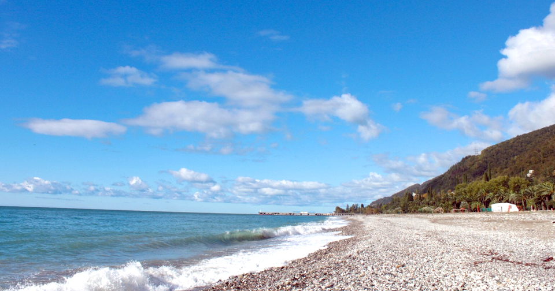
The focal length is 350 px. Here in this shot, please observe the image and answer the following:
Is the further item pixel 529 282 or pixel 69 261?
pixel 69 261

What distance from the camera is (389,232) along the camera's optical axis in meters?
31.3

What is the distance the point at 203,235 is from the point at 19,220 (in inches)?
1583

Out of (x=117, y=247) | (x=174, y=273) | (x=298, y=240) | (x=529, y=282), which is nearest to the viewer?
(x=529, y=282)

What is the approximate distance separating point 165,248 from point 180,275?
11.9 metres

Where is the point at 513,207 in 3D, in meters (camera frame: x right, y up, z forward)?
(40.63, -10.72, 59.53)

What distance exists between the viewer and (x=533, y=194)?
2469 inches

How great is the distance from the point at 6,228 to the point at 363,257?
41394mm

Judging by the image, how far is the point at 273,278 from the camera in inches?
469

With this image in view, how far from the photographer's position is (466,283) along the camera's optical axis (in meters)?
9.44

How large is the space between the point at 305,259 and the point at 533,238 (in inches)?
554

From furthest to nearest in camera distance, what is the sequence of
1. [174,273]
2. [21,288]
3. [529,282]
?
1. [174,273]
2. [21,288]
3. [529,282]

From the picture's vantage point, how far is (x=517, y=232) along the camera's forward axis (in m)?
24.3

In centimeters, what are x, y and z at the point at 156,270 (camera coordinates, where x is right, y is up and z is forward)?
(-477, -496, 1367)

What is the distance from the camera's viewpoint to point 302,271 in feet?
41.9

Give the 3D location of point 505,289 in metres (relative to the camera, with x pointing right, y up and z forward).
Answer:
(5.71, -3.61, 8.65)

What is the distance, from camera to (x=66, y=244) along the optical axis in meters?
23.9

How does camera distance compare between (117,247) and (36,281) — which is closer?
(36,281)

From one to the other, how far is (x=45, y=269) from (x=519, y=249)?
69.2ft

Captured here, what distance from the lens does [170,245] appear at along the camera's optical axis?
2598 centimetres

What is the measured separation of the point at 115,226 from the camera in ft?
165

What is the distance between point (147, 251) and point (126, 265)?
22.2 feet
